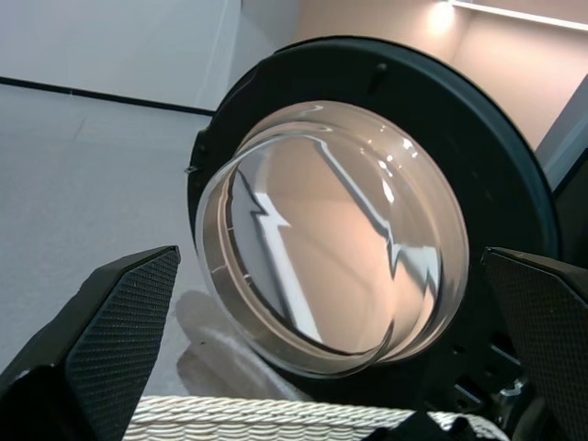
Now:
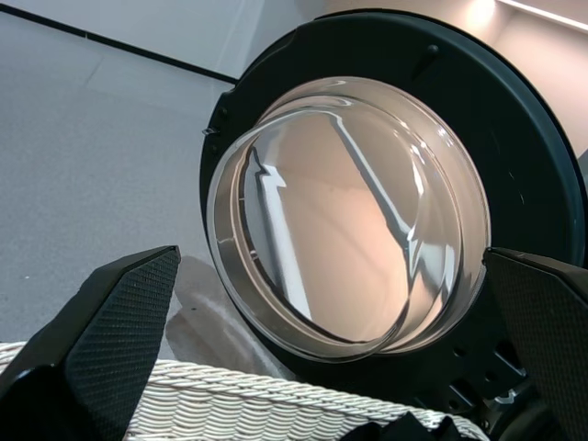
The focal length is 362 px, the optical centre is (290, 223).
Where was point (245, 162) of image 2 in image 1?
[229, 193]
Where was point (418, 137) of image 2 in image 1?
[383, 152]
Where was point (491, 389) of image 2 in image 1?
[495, 382]
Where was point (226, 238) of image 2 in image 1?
[218, 266]
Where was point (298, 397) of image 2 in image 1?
[302, 416]
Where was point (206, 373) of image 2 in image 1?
[208, 404]
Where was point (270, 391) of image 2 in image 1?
[274, 414]
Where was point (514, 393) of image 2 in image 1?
[520, 384]
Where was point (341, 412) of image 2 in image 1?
[348, 425]
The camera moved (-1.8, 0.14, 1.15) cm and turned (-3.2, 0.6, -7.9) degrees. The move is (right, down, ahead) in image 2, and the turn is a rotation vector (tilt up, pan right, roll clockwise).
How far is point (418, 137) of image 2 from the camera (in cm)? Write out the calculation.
In image 1: (383, 152)
Lens distortion: small
Corrected for the turn = (383, 152) rotated by (3.2, -0.6, 7.9) degrees = (390, 144)
Disparity in x = 390 - 418 = -28 px
Pixels from centre = 390 - 290 = 100 px
Depth = (focal length * move right - pixels from centre * move ahead) / disparity = (362 * (-1.8) - 100 * 1.15) / (-28) = (-651.6 - 115) / (-28) = -766.6 / (-28) = 27.4 cm
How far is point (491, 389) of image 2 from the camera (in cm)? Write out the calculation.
In image 1: (495, 382)
Lens distortion: small
Corrected for the turn = (495, 382) rotated by (3.2, -0.6, 7.9) degrees = (463, 383)
Disparity in x = 463 - 491 = -28 px
Pixels from centre = 463 - 290 = 173 px
Depth = (focal length * move right - pixels from centre * move ahead) / disparity = (362 * (-1.8) - 173 * 1.15) / (-28) = (-651.6 - 198.95) / (-28) = -850.55 / (-28) = 30.4 cm
